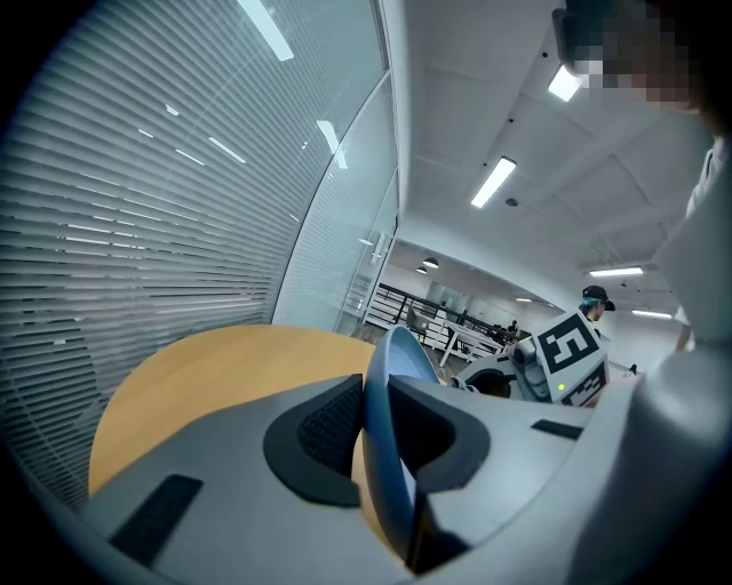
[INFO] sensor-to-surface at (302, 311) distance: 3 ft.
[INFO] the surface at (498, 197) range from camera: 9 ft.
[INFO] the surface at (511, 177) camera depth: 7 ft.
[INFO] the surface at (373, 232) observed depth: 6 ft.
